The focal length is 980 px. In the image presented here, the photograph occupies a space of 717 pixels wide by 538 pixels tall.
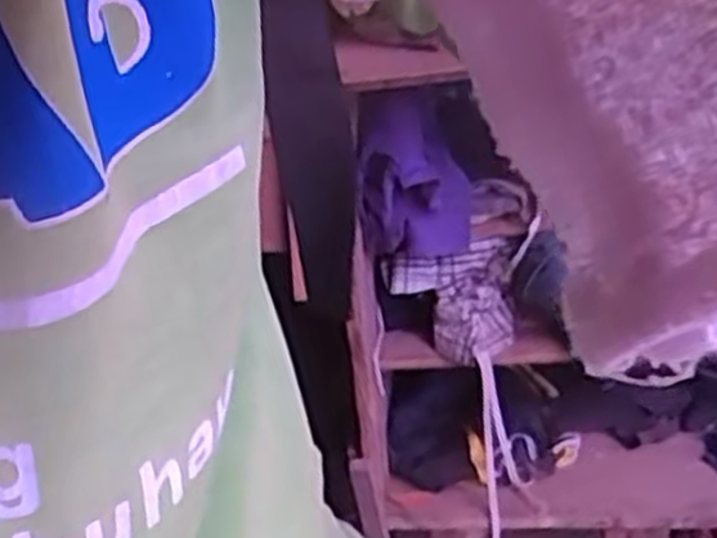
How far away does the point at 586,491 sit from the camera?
1303mm

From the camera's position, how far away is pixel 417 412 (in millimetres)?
1341

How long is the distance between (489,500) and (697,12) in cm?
122.7

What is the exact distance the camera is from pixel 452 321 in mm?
1197

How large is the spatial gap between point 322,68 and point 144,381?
11.5 centimetres

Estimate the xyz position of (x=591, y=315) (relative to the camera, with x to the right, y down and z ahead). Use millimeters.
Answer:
(21, 4, 94)

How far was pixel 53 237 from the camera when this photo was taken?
0.20 m

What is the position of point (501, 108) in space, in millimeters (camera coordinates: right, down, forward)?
(14, -16, 102)

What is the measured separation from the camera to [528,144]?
0.331 feet

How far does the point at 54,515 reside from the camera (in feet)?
0.72

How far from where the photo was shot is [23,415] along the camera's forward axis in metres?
0.21

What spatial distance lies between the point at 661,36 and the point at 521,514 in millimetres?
1232

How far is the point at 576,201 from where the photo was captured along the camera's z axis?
9.8 cm

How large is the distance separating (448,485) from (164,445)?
1.08 meters

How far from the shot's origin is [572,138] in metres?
0.10

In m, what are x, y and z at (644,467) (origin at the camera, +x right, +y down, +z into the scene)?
(0.355, 0.254, 1.336)
